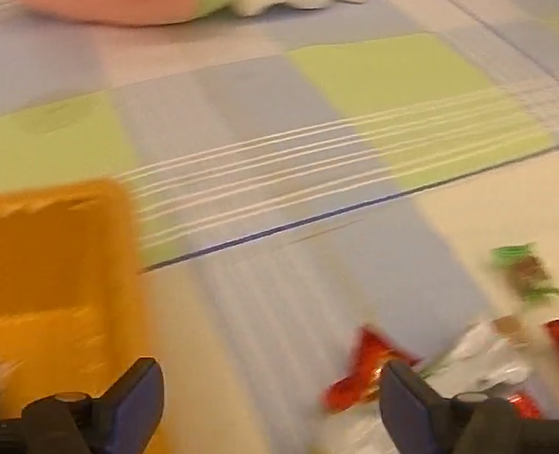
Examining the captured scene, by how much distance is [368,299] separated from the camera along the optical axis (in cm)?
31.1

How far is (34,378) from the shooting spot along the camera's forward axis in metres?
0.262

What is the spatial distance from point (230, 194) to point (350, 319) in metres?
0.110

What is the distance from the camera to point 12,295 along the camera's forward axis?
0.277m

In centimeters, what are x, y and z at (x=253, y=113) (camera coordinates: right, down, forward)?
(-1.8, -8.1, 41.3)

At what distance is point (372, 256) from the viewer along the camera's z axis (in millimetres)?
332

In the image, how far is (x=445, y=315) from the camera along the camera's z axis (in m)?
0.306

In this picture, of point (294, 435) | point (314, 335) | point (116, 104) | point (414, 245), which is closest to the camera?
point (294, 435)

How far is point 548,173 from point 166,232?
0.880 feet

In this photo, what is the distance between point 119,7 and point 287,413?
35.8 centimetres

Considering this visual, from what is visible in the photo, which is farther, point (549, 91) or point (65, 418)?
point (549, 91)

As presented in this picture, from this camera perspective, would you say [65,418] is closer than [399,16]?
Yes

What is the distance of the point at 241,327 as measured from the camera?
0.294 meters

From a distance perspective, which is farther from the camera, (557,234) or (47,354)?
(557,234)

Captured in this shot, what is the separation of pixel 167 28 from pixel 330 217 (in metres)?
0.255

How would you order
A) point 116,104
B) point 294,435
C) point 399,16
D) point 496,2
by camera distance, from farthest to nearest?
point 496,2 → point 399,16 → point 116,104 → point 294,435

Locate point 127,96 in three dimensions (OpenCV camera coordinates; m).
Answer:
(-0.113, -0.097, 0.420)

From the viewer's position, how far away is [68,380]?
0.867 feet

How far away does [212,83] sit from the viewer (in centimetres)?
43.7

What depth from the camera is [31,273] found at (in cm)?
27.3

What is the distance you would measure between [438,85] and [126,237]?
30.8 centimetres

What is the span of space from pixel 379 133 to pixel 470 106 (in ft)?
0.298

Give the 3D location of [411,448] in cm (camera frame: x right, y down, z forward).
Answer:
(2.7, 4.5, 11.0)
